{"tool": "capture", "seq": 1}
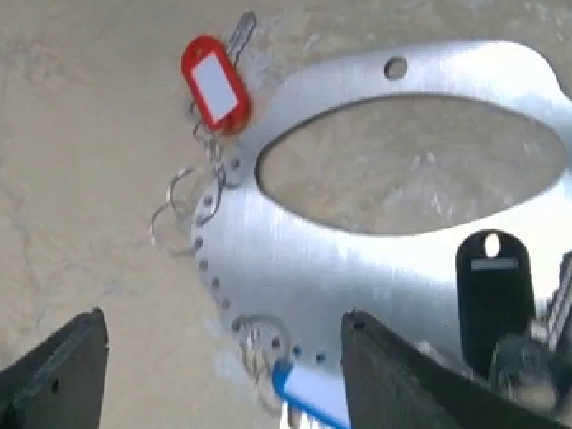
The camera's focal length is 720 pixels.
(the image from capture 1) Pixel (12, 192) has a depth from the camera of 14.6 in.
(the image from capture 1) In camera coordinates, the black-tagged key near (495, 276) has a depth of 9.3 in.
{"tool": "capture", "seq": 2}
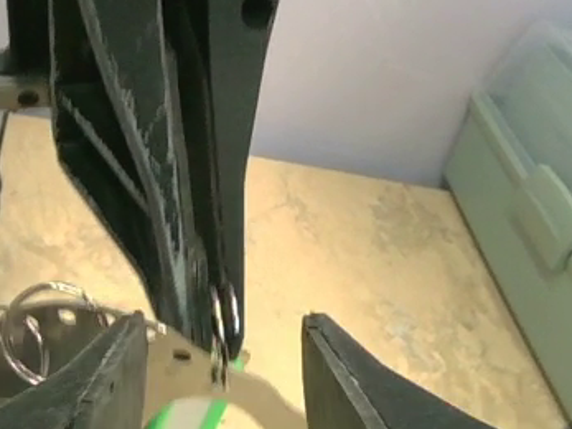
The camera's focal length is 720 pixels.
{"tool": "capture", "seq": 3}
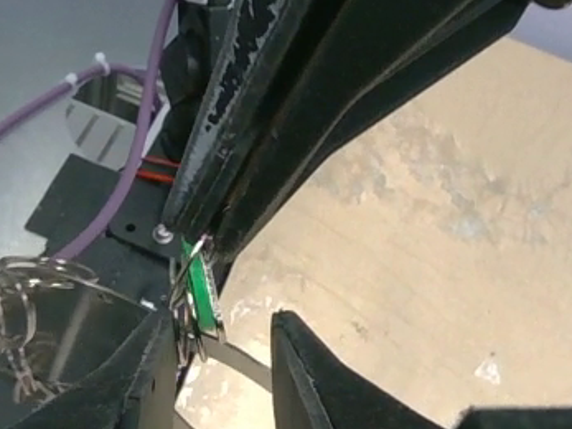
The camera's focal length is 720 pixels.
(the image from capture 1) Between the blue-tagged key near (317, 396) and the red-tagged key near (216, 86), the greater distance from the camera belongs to the red-tagged key.
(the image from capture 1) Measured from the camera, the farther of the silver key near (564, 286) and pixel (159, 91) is pixel (159, 91).
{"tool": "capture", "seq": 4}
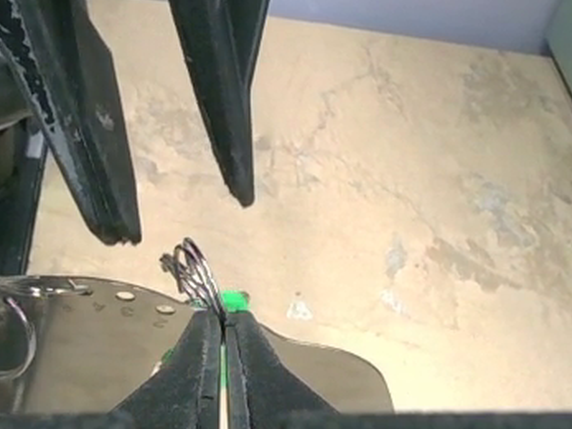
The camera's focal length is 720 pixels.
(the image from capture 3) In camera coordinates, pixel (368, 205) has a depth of 20.8 in.
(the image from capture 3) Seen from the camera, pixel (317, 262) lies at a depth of 19.3 in.
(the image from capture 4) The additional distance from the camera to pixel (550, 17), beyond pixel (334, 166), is 7.6 in.
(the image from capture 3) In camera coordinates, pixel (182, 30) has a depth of 16.3 in.
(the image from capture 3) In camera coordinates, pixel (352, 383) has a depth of 4.1 in.
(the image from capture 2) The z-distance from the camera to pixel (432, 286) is 27.8 in.
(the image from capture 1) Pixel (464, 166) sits 9.7 in from the camera.
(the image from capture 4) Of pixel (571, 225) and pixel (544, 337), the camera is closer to pixel (544, 337).
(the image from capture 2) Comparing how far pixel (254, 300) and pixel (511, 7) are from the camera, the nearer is pixel (254, 300).
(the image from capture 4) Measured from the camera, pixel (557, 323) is 21.1 in away.
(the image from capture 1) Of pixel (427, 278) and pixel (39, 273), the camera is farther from pixel (39, 273).
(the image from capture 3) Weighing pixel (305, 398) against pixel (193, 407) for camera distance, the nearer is pixel (305, 398).
